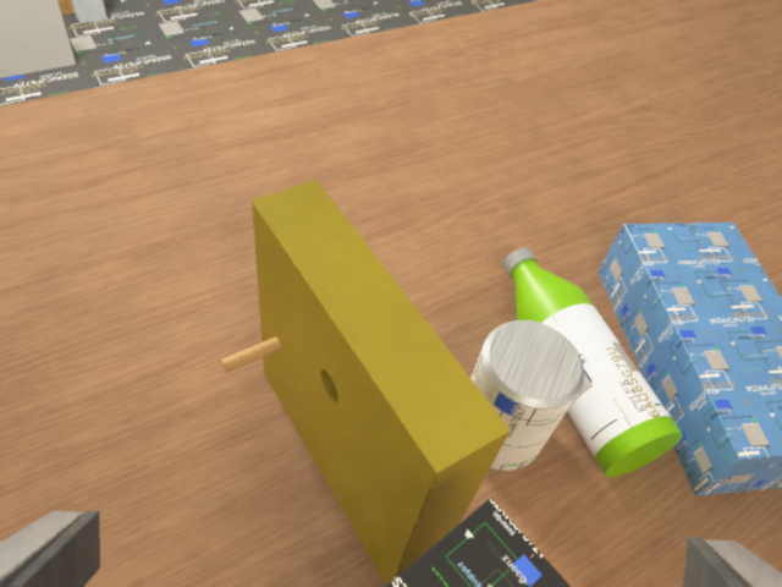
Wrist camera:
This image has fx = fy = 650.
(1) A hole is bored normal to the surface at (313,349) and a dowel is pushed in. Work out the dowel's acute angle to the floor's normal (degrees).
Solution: 90
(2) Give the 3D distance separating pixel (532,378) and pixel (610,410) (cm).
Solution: 9.3
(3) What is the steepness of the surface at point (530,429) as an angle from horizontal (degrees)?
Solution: 90
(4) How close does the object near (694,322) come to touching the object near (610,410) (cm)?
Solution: 1.7
